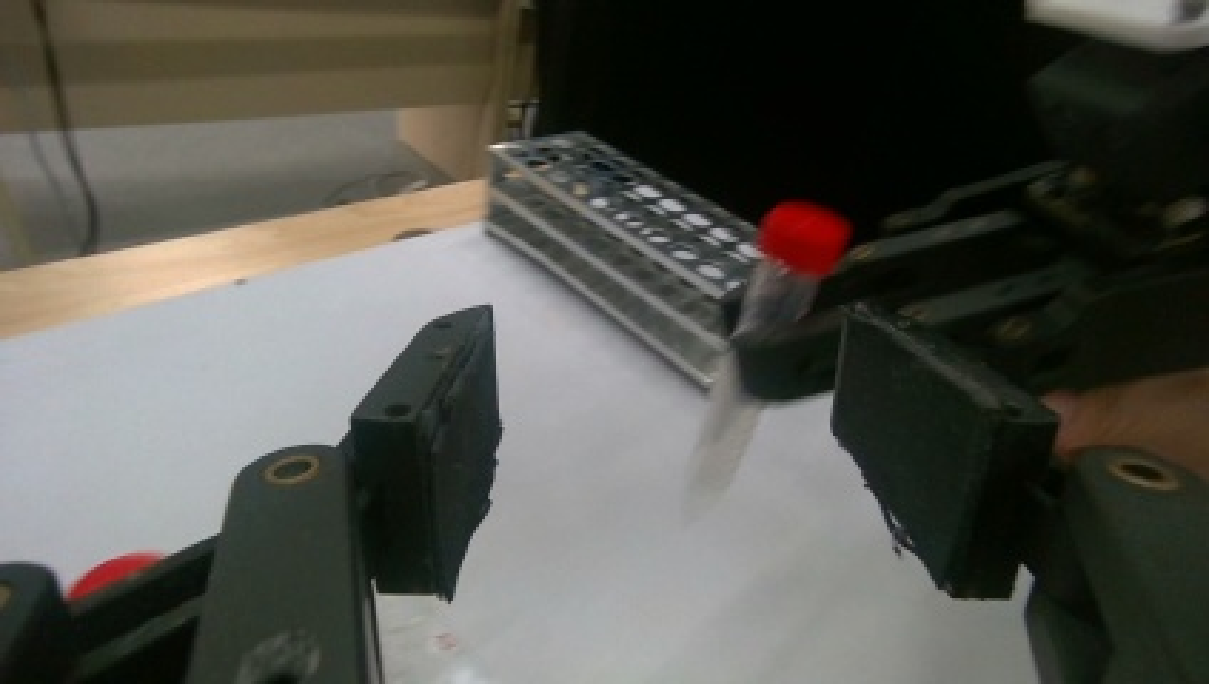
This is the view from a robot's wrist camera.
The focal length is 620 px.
Prompt: 0.055 m of clearance, enough for the red cap near 802,229? True or false?
Response: True

